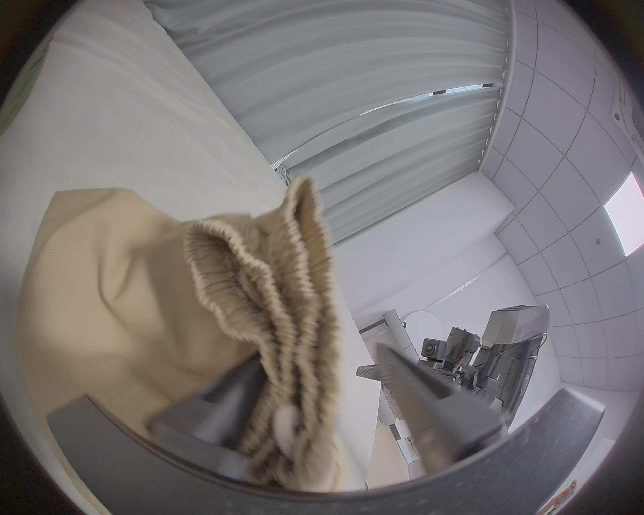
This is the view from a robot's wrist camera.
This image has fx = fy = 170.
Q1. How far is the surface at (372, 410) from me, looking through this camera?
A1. about 45.9 cm

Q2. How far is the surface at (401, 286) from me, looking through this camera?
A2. about 204.2 cm

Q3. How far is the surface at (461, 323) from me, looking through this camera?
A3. about 200.3 cm

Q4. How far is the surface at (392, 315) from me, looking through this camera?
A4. about 211.2 cm

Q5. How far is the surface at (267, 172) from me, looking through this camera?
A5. about 82.6 cm

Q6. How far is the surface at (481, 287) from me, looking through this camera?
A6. about 205.5 cm

